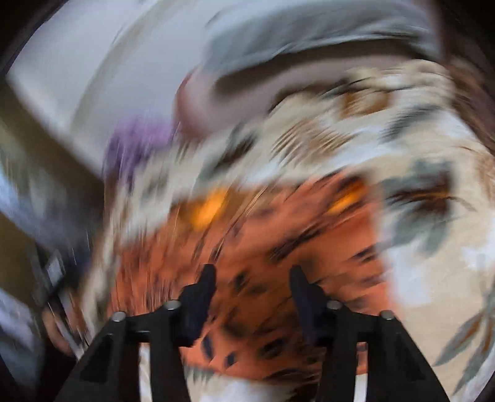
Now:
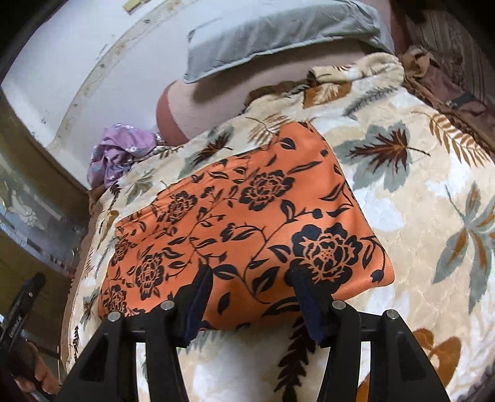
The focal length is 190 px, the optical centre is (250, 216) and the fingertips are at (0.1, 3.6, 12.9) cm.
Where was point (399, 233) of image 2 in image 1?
[421, 308]
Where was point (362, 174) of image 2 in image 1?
[399, 228]
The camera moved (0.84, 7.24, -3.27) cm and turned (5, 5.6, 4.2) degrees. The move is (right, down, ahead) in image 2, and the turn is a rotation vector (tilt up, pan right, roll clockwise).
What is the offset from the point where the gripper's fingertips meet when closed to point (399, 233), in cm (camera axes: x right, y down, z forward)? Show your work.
Same point in image 1: (421, 308)
Lens distortion: too large to triangulate
Depth ≈ 15.7 cm
Right of the camera ≈ 16.1 cm
Down from the camera ≈ 1.8 cm
From the fingertips = (right, down, depth) - fingertips = (16.1, 1.8, 15.7) - (0.1, 3.6, 12.9) = (16.0, -1.8, 2.8) cm
Would closing now pinch that exact spot? no
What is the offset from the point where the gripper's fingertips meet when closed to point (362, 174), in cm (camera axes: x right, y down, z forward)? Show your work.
Same point in image 1: (399, 228)
Lens distortion: too large to triangulate
Depth ≈ 21.7 cm
Right of the camera ≈ 15.0 cm
Down from the camera ≈ -5.6 cm
From the fingertips = (right, down, depth) - fingertips = (15.0, -5.6, 21.7) - (0.1, 3.6, 12.9) = (14.9, -9.2, 8.8) cm
Would closing now pinch that exact spot? no
